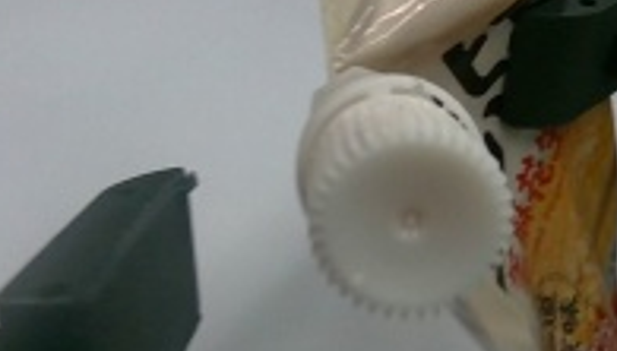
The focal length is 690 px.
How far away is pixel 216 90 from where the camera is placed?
399 mm

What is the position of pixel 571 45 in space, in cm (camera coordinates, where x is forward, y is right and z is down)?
(11.3, 4.4, -2.2)

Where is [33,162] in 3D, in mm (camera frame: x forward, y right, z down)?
(325, -123, -5)

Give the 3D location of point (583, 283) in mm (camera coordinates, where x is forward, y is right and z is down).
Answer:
(142, 60, 23)

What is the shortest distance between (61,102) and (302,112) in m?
0.125

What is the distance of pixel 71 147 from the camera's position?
1.106ft

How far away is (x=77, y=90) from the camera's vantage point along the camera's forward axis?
375 mm

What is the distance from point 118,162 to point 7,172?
0.047 m

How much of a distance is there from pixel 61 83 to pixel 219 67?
8.8 cm

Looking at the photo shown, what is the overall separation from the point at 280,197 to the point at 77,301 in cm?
26.1

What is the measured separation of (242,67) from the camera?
0.422 m

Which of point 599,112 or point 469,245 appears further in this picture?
point 599,112

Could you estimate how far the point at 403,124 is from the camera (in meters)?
0.094

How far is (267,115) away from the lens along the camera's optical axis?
387 mm

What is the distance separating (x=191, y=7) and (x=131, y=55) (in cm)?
7.7

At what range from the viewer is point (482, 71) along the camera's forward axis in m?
0.116

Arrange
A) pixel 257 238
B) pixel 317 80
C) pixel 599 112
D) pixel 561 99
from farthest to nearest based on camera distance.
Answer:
1. pixel 317 80
2. pixel 257 238
3. pixel 599 112
4. pixel 561 99

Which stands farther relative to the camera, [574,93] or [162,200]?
[574,93]

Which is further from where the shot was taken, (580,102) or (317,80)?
(317,80)

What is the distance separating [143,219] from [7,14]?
1.235 ft

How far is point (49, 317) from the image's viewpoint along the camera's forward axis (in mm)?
73

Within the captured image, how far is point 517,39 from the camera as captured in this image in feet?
0.372

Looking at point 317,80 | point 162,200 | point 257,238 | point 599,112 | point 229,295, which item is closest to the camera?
point 162,200
